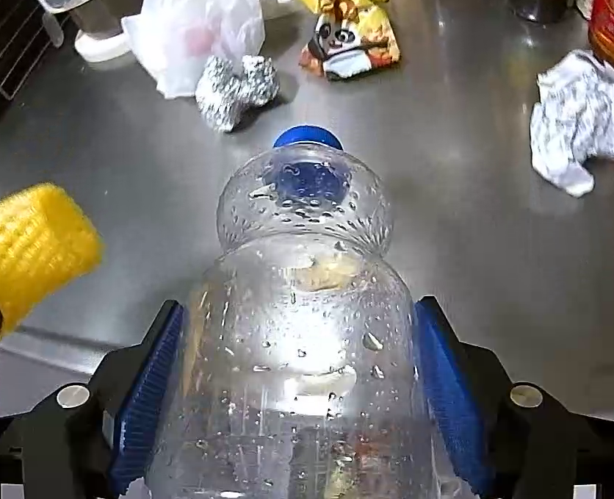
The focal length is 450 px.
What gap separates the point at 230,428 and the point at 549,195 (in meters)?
0.193

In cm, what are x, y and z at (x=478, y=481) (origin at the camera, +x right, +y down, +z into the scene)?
(3.1, 4.3, 7.1)

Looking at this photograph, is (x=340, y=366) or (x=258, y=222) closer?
(x=340, y=366)

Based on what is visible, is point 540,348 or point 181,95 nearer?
point 540,348

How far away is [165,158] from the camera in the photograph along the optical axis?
0.299 meters

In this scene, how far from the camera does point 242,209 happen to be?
0.138 metres

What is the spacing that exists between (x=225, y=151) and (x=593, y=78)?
0.224 m

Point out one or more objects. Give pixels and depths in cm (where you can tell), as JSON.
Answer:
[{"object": "white plastic bag", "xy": [197, 23], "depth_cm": 28.3}, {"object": "crumpled white paper wad", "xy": [579, 115], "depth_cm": 17.8}, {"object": "blue cap", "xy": [307, 135]}]

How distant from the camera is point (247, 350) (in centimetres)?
10.4

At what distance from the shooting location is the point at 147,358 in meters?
0.093

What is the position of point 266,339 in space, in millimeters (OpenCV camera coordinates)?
(-9, 22, 106)

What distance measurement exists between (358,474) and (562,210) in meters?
0.177

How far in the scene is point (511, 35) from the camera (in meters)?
0.265

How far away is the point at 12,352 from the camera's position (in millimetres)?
260

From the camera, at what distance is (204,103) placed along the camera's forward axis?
0.273m

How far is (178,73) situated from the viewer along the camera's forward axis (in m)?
0.292

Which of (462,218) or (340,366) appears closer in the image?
(340,366)

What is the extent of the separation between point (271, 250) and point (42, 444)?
0.245 feet
